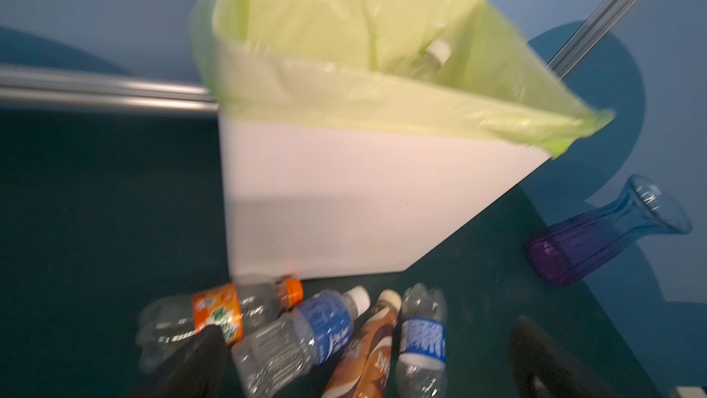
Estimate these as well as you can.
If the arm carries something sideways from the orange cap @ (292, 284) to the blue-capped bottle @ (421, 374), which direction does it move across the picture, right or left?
right
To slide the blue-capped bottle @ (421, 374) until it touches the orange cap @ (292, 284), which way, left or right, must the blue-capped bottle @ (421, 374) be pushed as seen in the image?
left
